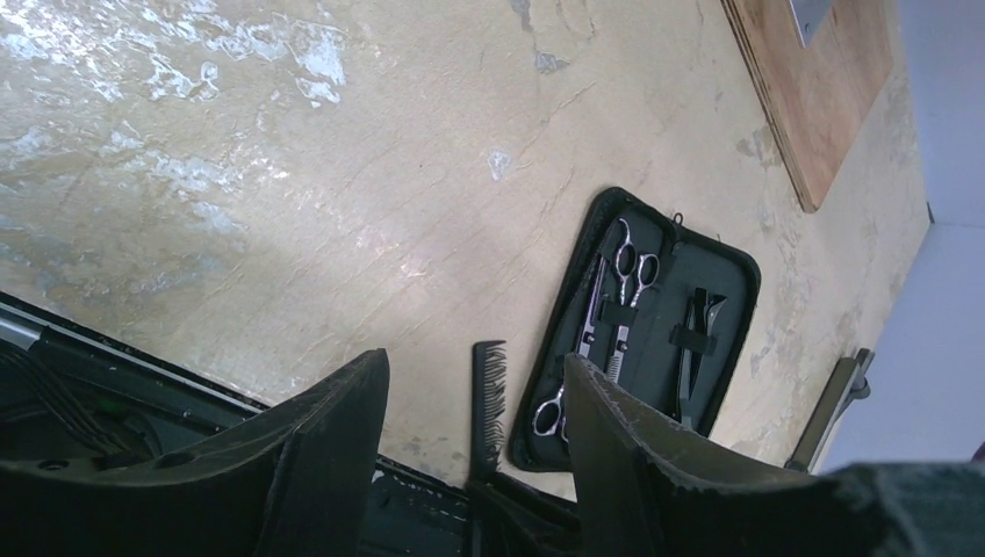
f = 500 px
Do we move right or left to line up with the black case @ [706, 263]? Right.
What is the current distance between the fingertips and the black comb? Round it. 17 centimeters.
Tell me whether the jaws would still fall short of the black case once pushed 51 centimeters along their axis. No.
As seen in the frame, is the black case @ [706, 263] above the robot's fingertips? Yes.
